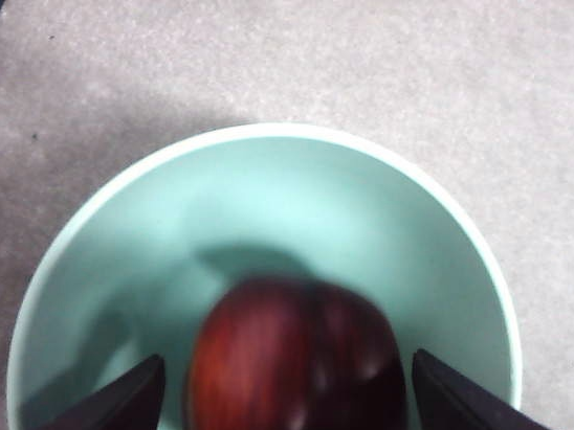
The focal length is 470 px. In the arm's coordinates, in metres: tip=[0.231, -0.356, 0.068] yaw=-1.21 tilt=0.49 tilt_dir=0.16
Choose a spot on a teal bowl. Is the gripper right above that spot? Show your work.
Teal bowl: pixel (261, 177)
Where the gripper would land: (294, 365)
Error right in the picture ≈ -0.008 m
Error up in the picture ≈ 0.052 m
Picture right, in the arm's axes = (cos(yaw), sin(yaw)) = (cos(-1.21), sin(-1.21)) = (0.353, -0.936)
Picture up, in the arm's axes = (-sin(yaw), cos(yaw)) = (0.936, 0.353)
Move = error right × picture right + error up × picture up = -0.008 × (0.353, -0.936) + 0.052 × (0.936, 0.353) = (0.046, 0.026) m
New position = tip + move = (0.231, -0.356) + (0.046, 0.026) = (0.277, -0.330) m
Length of the move = √(0.046² + 0.026²) = 0.053 m
Lined up (within 0.02 m)? 0.053 ≥ 0.02, so no
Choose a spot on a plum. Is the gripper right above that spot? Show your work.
Plum: pixel (293, 399)
Where the gripper would land: (294, 365)
Error right in the picture ≈ -0.003 m
Error up in the picture ≈ -0.005 m
Picture right, in the arm's axes = (cos(yaw), sin(yaw)) = (cos(-1.21), sin(-1.21)) = (0.353, -0.936)
Picture up, in the arm's axes = (-sin(yaw), cos(yaw)) = (0.936, 0.353)
Move = error right × picture right + error up × picture up = -0.003 × (0.353, -0.936) + (-0.005) × (0.936, 0.353) = (-0.006, 0.001) m
New position = tip + move = (0.231, -0.356) + (-0.006, 0.001) = (0.225, -0.355) m
Length of the move = √((-0.006)² + 0.001²) = 0.006 m
Lined up (within 0.02 m)? 0.006 < 0.02, so yes
